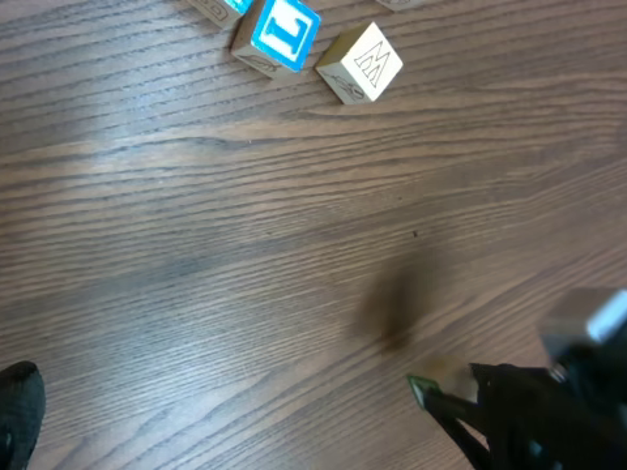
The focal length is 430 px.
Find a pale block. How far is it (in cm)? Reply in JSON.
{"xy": [358, 65], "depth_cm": 22.5}
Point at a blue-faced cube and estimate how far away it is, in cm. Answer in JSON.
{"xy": [280, 25], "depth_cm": 20.4}
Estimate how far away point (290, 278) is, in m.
0.274
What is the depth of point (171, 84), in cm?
22.0
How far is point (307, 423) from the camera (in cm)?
30.8
